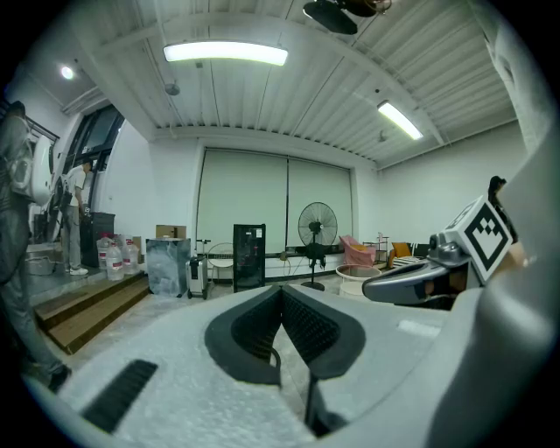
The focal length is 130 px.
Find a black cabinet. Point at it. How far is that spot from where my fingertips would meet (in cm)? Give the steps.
Where the fingertips would meet: pixel (289, 280), depth ≈ 11.0 cm
Black cabinet: pixel (249, 256), depth ≈ 154.4 cm
Forward = object depth - fingertip depth = 154.4 - 11.0 = 143.4 cm
Right of the fingertips ≈ -37.6 cm
Down from the fingertips ≈ 39.0 cm
Total distance = sqrt(forward^2 + right^2 + down^2) = sqrt(143.4^2 + (-37.6)^2 + 39.0^2) = 153.3 cm
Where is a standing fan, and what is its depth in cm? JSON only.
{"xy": [317, 230], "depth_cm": 209.3}
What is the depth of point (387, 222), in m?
3.00
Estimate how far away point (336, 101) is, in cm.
156.3
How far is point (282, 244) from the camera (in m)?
2.73
